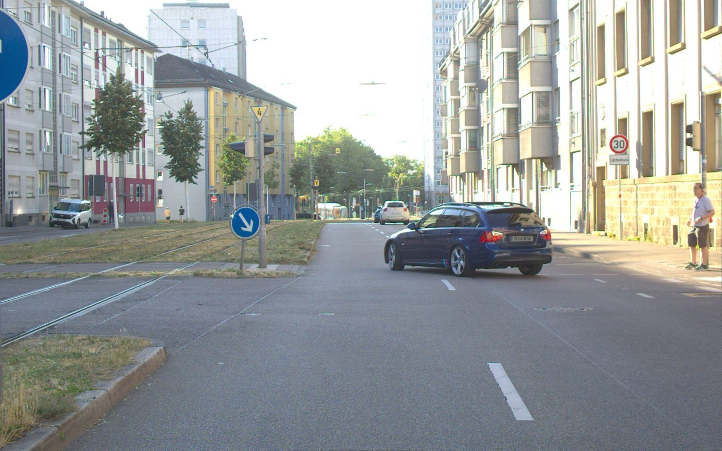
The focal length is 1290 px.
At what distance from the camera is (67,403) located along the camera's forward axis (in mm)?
7576

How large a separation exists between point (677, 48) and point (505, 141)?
101 ft

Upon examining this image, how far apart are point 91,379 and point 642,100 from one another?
31915 mm

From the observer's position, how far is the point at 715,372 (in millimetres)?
11267

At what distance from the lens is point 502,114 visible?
74180mm

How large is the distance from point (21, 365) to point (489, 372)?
3963 millimetres

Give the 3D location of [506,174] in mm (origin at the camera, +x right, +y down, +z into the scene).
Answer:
(8429, -2650, 73312)

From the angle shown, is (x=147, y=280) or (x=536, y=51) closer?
(x=147, y=280)

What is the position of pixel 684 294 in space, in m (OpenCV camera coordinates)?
(5.16, 1.15, 20.40)

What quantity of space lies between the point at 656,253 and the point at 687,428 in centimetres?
2363

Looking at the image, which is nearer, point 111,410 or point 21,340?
point 111,410

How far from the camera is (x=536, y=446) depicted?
7914 mm

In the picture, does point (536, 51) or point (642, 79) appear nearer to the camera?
point (642, 79)

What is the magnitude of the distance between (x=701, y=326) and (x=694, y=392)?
203 inches

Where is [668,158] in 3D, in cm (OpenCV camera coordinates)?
(874, -177, 3634)

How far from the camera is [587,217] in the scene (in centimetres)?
4828

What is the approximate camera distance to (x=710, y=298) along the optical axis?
63.2ft

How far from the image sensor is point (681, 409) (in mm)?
9258

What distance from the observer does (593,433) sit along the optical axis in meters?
8.38

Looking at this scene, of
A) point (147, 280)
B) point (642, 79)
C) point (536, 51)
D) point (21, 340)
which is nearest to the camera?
point (21, 340)

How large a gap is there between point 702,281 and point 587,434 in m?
16.3

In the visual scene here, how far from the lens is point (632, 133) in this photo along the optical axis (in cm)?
3911

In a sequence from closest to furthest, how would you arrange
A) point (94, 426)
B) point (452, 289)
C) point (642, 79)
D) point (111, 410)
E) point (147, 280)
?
point (94, 426), point (111, 410), point (452, 289), point (147, 280), point (642, 79)
